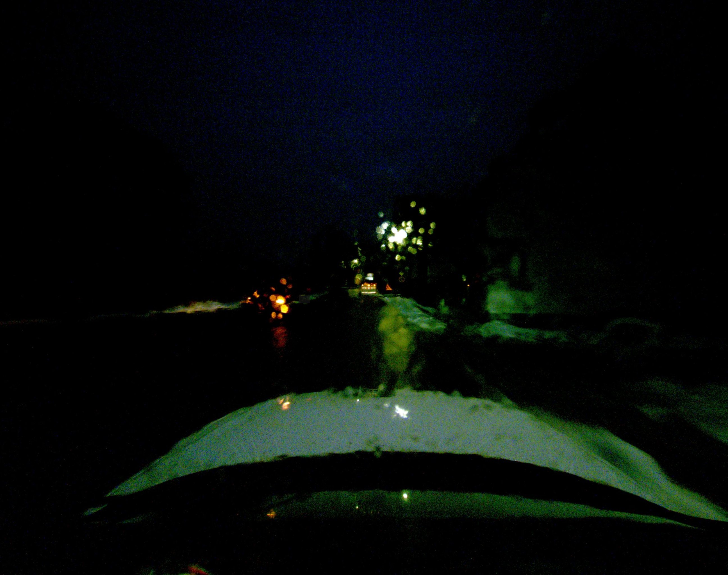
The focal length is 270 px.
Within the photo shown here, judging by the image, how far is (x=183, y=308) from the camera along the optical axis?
22513mm

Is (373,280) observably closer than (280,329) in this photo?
No

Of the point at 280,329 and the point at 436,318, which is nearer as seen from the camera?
the point at 280,329

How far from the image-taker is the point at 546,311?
9.89 m

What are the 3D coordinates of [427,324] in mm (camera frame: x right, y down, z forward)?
(2120, 1361, 9813)

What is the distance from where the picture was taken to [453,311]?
50.0ft

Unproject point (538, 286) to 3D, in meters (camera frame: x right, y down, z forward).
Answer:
(6.21, 0.01, 9.98)

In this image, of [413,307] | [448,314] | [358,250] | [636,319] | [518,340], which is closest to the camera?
[518,340]

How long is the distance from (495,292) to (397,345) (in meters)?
5.18

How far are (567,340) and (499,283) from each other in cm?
290

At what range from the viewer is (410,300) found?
22.7 meters

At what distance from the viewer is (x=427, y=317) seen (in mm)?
11535

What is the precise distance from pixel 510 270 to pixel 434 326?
357 cm

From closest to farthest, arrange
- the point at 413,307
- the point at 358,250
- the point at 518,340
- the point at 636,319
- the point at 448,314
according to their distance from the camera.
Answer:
the point at 518,340
the point at 636,319
the point at 448,314
the point at 413,307
the point at 358,250

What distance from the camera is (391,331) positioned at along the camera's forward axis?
9.02 metres

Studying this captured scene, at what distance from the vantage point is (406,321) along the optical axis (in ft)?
37.9

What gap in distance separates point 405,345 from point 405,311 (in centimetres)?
785

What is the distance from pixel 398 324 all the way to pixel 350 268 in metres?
28.3

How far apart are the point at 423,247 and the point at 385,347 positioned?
27.9 m

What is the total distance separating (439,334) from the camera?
27.3 feet

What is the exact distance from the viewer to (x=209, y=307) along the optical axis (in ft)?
73.9

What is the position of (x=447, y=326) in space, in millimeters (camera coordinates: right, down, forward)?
(2812, 1452, 9781)

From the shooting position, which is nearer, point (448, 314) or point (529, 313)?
point (529, 313)
